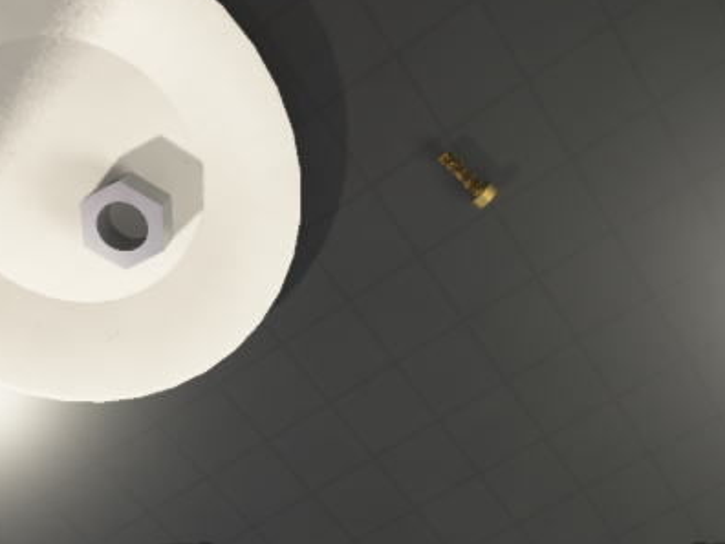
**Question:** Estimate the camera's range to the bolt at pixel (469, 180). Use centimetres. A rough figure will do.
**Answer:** about 32cm

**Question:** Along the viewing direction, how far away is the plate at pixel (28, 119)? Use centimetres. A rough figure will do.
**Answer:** about 31cm

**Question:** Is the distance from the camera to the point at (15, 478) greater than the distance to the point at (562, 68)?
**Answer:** yes

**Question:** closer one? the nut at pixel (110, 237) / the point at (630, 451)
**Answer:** the nut at pixel (110, 237)

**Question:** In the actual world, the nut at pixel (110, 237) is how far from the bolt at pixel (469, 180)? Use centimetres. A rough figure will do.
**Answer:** about 15cm

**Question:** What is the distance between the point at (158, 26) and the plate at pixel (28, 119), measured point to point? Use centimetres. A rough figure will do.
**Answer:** about 7cm

